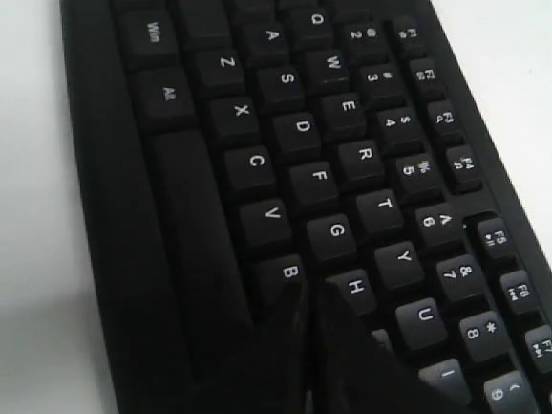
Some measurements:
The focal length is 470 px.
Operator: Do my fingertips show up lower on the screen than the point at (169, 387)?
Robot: no
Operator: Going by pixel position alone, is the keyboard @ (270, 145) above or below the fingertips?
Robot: above
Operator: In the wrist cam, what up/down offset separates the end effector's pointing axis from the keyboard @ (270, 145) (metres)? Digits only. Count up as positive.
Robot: +0.039
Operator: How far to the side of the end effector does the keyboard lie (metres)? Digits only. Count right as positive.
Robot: -0.012
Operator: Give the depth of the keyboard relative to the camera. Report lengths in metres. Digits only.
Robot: 0.157
